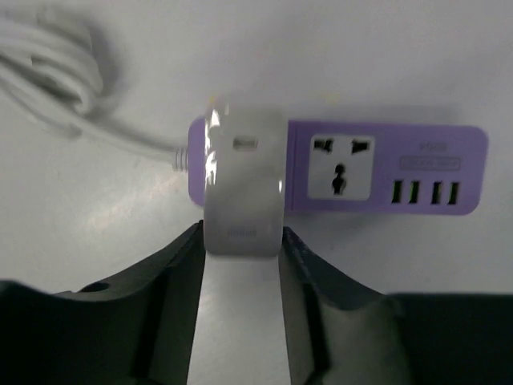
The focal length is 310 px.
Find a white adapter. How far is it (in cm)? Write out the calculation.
Pixel: (244, 138)
Endpoints: (241, 255), (247, 109)
Apparent span = sqrt((247 - 241)**2 + (255 - 109)**2) = 146 px
Physical span ~ 5.3 cm
Depth = focal length * physical span / apparent span = 310 * 5.3 / 146 = 11.3 cm
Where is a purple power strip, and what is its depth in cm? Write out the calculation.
Pixel: (426, 168)
Endpoints: (385, 212), (388, 124)
Apparent span = sqrt((388 - 385)**2 + (212 - 124)**2) = 88 px
Physical span ~ 4.7 cm
Depth = focal length * physical span / apparent span = 310 * 4.7 / 88 = 16.6 cm
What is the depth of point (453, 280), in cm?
20.5
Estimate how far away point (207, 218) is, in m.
0.113
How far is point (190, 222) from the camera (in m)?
0.199
